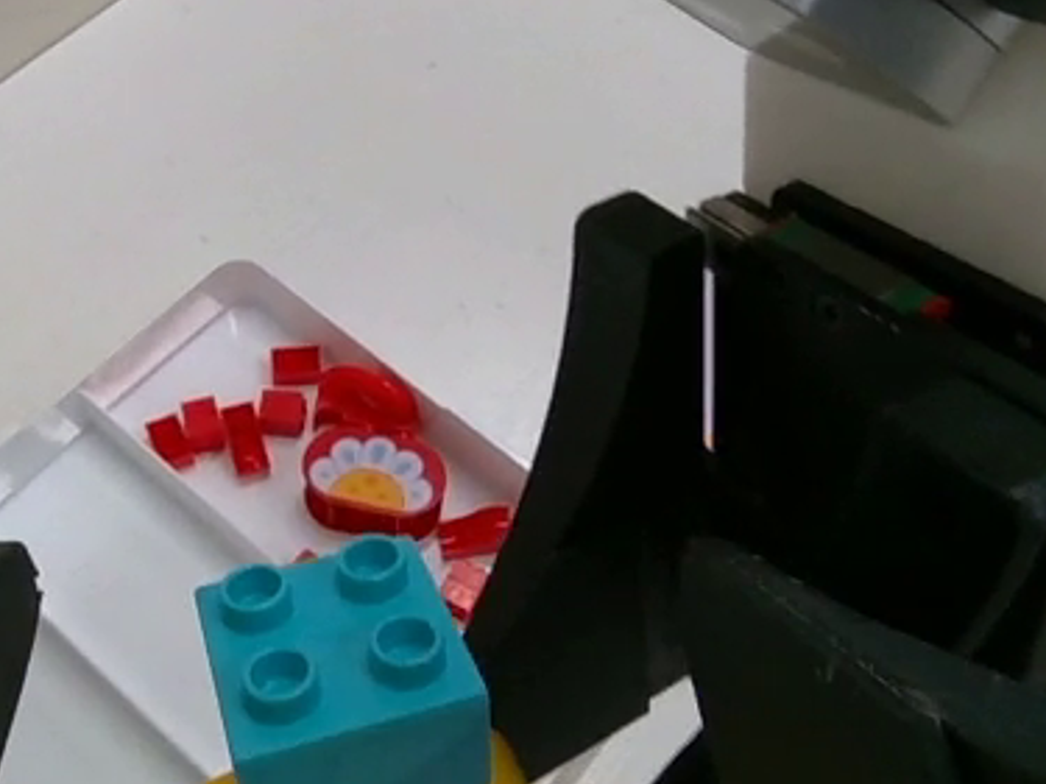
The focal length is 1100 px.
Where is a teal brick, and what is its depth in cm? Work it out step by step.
Pixel: (350, 687)
Endpoints: (224, 719), (471, 657)
Apparent span = sqrt((471 - 224)^2 + (719 - 657)^2) = 255 px
Real span: about 3.1 cm
Depth = focal length * real span / apparent span = 1100 * 3.1 / 255 = 13.4 cm
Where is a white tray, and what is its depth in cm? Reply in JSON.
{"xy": [115, 729], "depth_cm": 45.2}
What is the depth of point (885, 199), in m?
0.15
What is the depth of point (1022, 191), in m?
0.13
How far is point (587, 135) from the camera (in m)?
0.61
